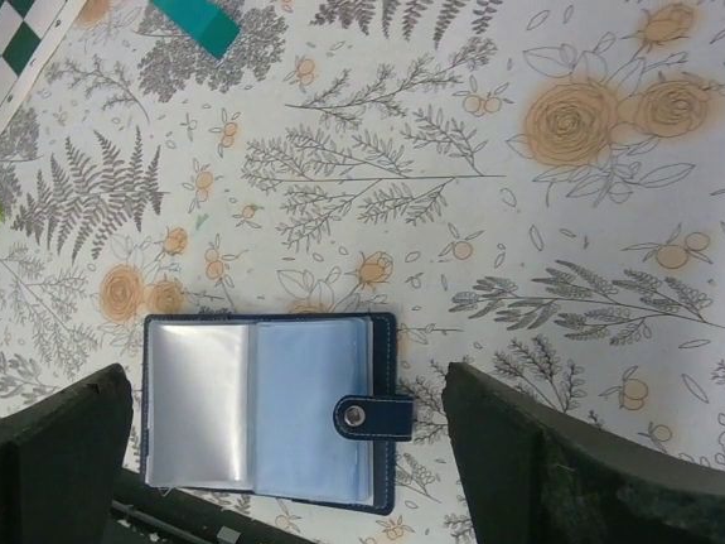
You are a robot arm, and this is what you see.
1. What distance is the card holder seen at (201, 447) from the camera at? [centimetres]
Roughly 32 cm.
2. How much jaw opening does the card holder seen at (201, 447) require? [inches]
Roughly 4 in.
